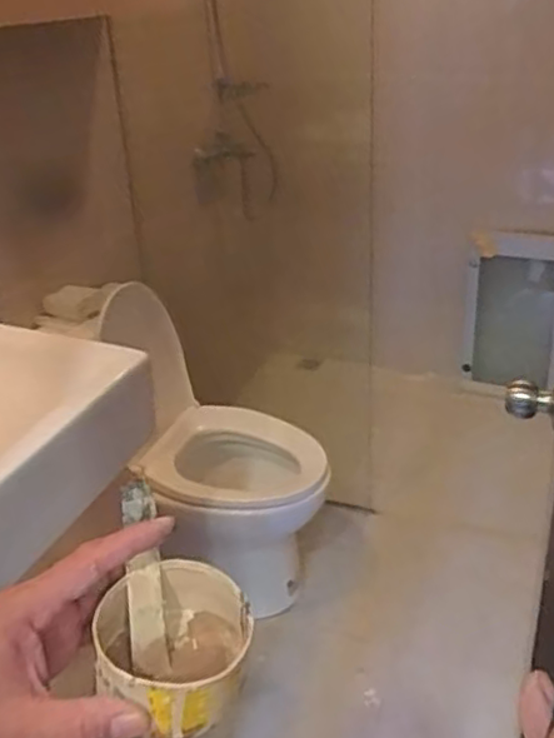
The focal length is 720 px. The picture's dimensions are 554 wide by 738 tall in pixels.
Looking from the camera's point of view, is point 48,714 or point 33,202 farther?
point 33,202

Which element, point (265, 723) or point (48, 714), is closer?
point (48, 714)

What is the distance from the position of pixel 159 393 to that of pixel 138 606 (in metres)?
1.39

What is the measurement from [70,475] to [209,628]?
712mm

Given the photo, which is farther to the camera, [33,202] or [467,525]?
[467,525]

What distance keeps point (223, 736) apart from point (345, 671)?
29.8 centimetres

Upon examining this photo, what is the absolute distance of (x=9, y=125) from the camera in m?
1.49

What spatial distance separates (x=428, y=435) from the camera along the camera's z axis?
2.41 m

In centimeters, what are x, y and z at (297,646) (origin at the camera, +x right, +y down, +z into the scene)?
(5.3, 65.8, 179.3)

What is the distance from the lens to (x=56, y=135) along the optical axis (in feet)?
5.00

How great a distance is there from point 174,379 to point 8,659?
1.44m

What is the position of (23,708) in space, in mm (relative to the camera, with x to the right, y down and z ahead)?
(-122, 163, 377)

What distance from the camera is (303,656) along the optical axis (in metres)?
1.77

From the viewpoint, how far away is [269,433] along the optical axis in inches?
75.66

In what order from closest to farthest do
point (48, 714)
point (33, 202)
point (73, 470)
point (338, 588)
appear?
point (48, 714)
point (73, 470)
point (33, 202)
point (338, 588)

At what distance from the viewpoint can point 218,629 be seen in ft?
1.47

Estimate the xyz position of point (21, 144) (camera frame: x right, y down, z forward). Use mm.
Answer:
(-539, -478, 1523)

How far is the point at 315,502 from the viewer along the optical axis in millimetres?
1718

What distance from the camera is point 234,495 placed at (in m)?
1.69

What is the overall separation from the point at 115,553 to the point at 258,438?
4.964 feet

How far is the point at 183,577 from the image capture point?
17.64 inches

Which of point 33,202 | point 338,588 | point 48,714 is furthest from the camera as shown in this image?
point 338,588

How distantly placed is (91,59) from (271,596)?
1.35 metres
